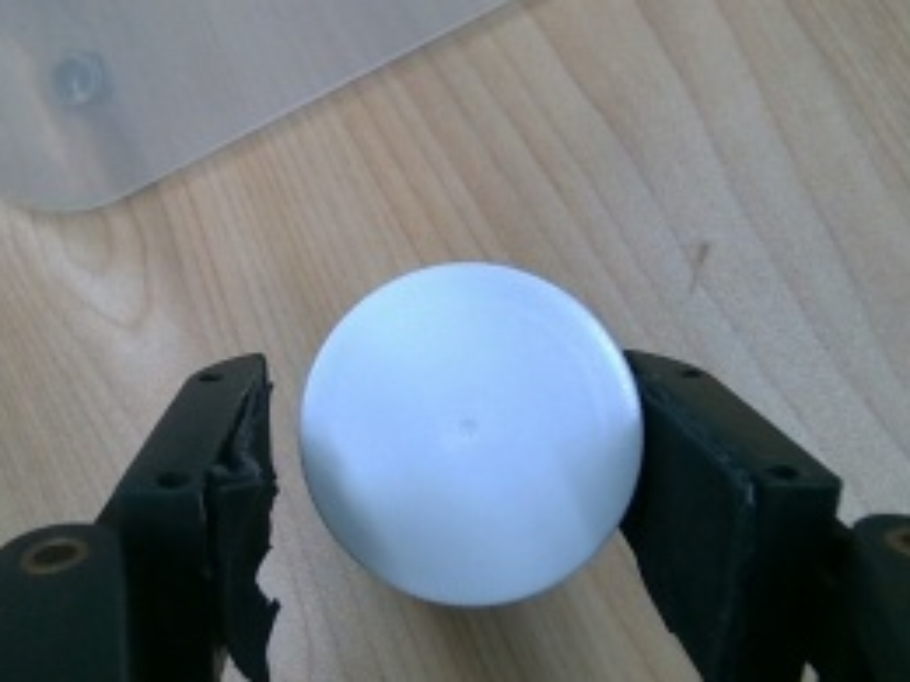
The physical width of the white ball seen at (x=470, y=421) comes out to 37 millimetres.
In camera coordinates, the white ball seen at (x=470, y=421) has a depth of 81 millimetres.
